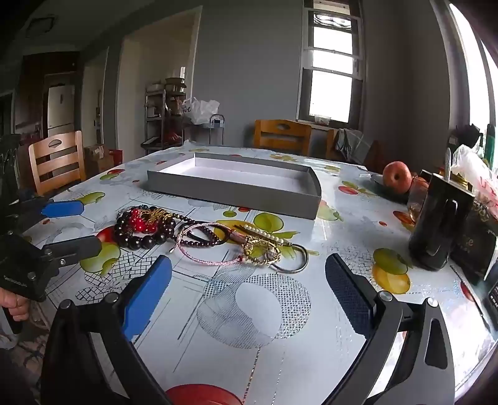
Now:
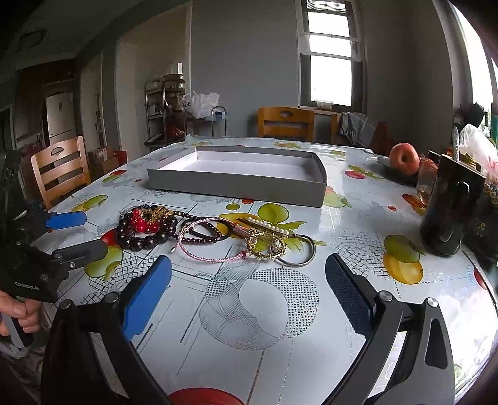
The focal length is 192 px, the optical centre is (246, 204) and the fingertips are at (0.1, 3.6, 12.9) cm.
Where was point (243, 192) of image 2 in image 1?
[239, 200]
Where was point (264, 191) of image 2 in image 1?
[260, 201]
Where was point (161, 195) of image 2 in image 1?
[158, 197]
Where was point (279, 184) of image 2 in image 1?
[275, 195]
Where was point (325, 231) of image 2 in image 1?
[317, 241]
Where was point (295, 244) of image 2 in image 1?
[289, 252]
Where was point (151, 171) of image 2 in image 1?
[151, 173]
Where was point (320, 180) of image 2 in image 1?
[314, 193]
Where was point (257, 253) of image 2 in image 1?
[254, 259]
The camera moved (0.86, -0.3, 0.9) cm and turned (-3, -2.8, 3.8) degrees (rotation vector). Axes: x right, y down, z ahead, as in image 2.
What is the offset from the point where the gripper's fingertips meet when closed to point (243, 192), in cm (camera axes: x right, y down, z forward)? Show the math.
Match in image 1: (239, 200)
Lens distortion: small
With the camera's turn undone = (239, 200) rotated by (3, 2.8, -3.8) degrees = (248, 190)
Parallax in x = 248 - 243 = 5 px, too small to triangulate
Depth by eye: about 27.8 cm
Right of the camera = (x - centre x) * depth / focal length = (243 - 246) * 27.8 / 192 = -0.4 cm
Down from the camera = (y - centre y) * depth / focal length = (192 - 204) * 27.8 / 192 = -1.7 cm
From the fingertips = (right, down, depth) - fingertips = (-0.4, -1.7, 27.8) - (0.1, 3.6, 12.9) = (-0.5, -5.3, 14.9) cm
Is that point where the fingertips would close? no
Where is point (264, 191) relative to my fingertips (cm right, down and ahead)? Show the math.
Match in image 1: (260, 201)
Lens distortion: small
With the camera's turn undone = (260, 201) rotated by (3, 2.8, -3.8) degrees = (269, 190)
Parallax in x = 269 - 264 = 5 px, too small to triangulate
Depth by eye: about 27.0 cm
Right of the camera = (x - centre x) * depth / focal length = (264 - 246) * 27.0 / 192 = 2.5 cm
Down from the camera = (y - centre y) * depth / focal length = (191 - 204) * 27.0 / 192 = -1.8 cm
From the fingertips = (right, down, depth) - fingertips = (2.5, -1.8, 27.0) - (0.1, 3.6, 12.9) = (2.4, -5.4, 14.1) cm
Is that point where the fingertips would close? no
